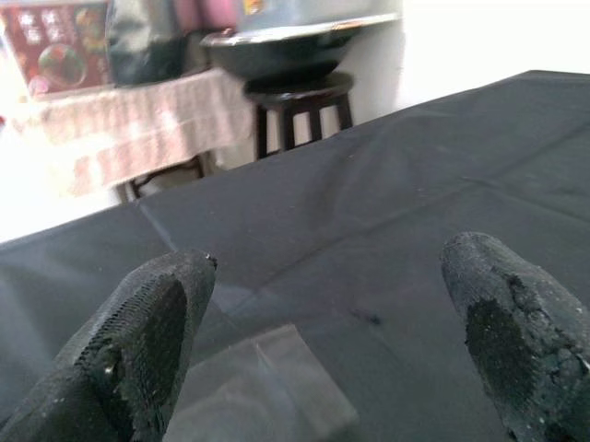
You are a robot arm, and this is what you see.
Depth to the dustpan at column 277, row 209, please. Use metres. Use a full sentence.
I can't spot any dustpan.
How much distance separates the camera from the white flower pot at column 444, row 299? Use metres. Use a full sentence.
I can't find the white flower pot in this picture.
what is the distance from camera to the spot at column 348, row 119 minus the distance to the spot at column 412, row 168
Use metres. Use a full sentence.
The camera's distance to the spot at column 348, row 119 is greater than its distance to the spot at column 412, row 168 by 0.572 m.
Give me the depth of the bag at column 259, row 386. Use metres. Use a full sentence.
Judging by eye, the bag at column 259, row 386 is 0.147 m from the camera.
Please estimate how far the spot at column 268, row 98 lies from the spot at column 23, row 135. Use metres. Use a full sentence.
The spot at column 268, row 98 and the spot at column 23, row 135 sit about 0.530 m from each other.
